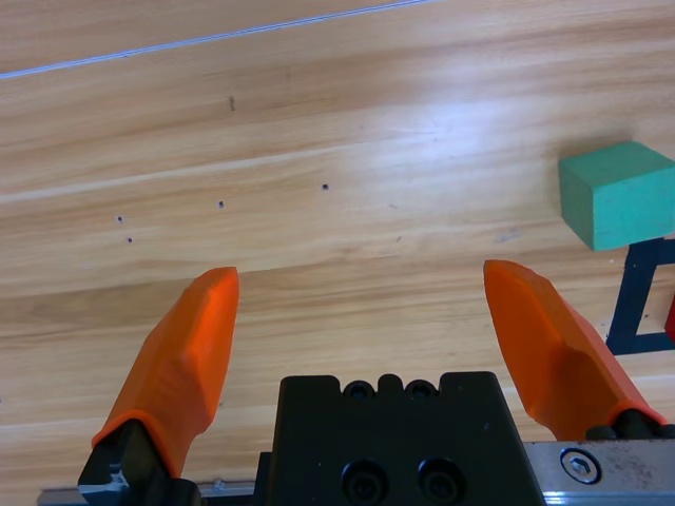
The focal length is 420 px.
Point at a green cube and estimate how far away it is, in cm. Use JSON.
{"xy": [617, 189], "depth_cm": 20.5}
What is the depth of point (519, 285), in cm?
11.5
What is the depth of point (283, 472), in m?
0.062
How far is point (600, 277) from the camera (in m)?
0.280
